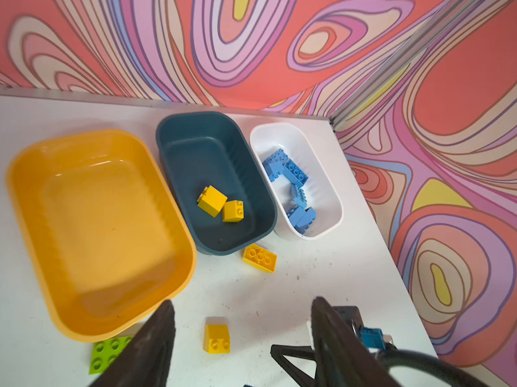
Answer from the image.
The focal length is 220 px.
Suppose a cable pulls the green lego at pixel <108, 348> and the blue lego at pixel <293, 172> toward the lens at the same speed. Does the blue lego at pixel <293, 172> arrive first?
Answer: no
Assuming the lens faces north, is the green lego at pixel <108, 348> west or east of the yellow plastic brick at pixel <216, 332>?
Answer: west
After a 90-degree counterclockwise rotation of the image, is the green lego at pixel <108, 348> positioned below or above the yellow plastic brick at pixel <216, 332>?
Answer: below
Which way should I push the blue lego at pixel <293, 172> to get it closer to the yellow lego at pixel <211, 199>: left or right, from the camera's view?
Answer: left
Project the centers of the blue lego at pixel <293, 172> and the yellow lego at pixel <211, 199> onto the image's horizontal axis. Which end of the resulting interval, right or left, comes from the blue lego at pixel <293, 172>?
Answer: right
